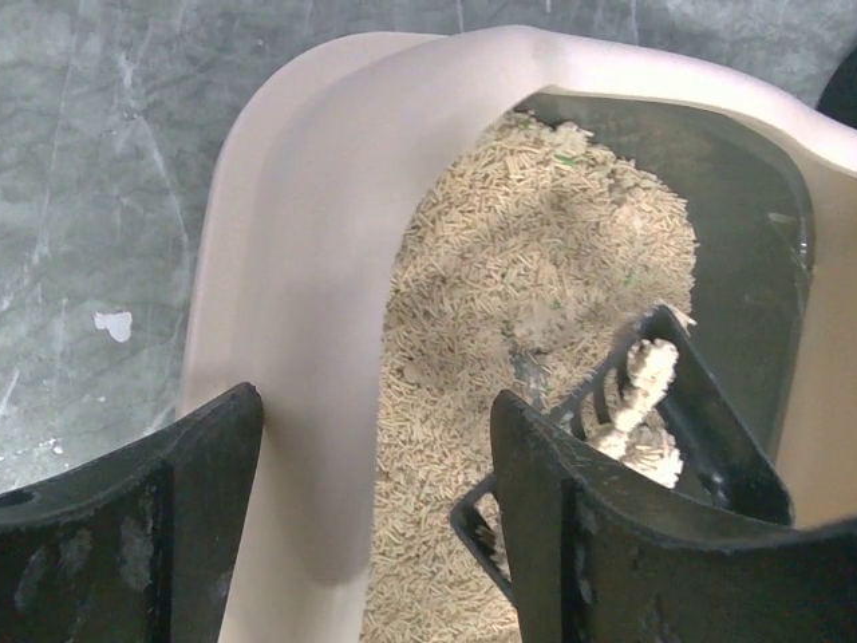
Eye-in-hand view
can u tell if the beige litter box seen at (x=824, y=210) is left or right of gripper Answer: Right, that's it.
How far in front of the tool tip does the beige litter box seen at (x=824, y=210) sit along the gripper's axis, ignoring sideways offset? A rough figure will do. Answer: Around 0.11 meters to go.
